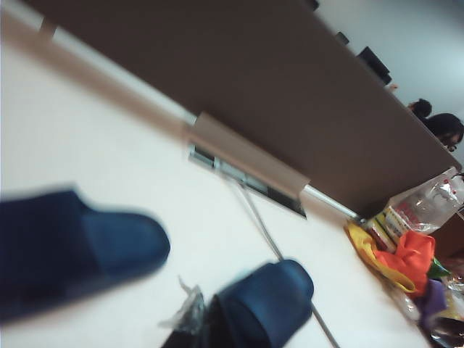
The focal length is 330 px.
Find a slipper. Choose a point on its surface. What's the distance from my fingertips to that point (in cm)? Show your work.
Where the fingertips would meet: at (206, 306), depth: about 9.5 cm
Slipper: at (67, 250), depth: about 30.2 cm
Ahead = object depth - fingertip depth = 30.2 - 9.5 = 20.7 cm
Right of the fingertips: about -14.7 cm
Down from the fingertips: about 3.1 cm
Distance = sqrt(ahead^2 + right^2 + down^2) = sqrt(20.7^2 + (-14.7)^2 + 3.1^2) = 25.6 cm
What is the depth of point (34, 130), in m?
0.454
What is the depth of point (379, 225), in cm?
96.6
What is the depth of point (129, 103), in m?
0.656
